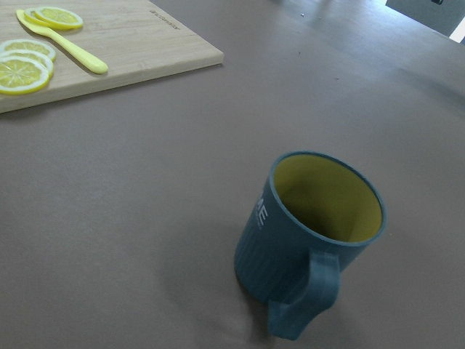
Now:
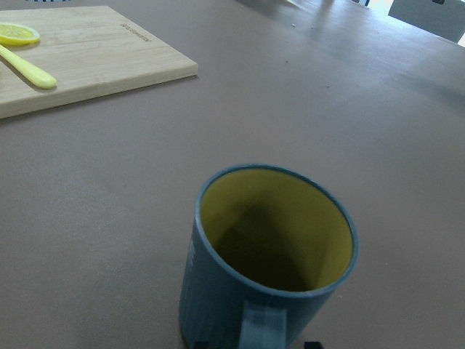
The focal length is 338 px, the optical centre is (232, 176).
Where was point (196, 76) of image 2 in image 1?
[221, 64]
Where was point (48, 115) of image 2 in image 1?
[101, 97]
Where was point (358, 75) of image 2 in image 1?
[363, 68]
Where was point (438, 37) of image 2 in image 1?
[434, 31]
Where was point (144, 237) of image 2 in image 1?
[198, 205]
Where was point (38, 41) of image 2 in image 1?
[82, 26]
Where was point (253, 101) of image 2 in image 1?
[273, 90]
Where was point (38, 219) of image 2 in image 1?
[113, 188]
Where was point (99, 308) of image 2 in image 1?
[174, 259]
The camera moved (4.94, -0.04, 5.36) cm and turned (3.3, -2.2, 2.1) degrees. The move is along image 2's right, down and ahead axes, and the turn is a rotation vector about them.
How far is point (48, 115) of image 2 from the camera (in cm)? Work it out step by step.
In image 1: (101, 97)
Lens distortion: small
Corrected for the turn = (101, 97) rotated by (-3.3, 2.2, -2.1) degrees = (115, 123)
Shift in x = 115 - 48 = 67 px
Pixels from centre = 115 - 232 = -117 px
Depth = (focal length * move right - pixels from centre * move ahead) / shift = (338 * 4.94 - (-117) * 5.36) / 67 = (1669.72 - (-627.12)) / 67 = 2296.84 / 67 = 34.3 cm
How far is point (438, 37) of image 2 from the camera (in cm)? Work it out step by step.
In image 1: (434, 31)
Lens distortion: small
Corrected for the turn = (434, 31) rotated by (-3.3, 2.2, -2.1) degrees = (442, 43)
Shift in y = 43 - 37 = 6 px, too small to triangulate
Depth by eye ~ 106.4 cm
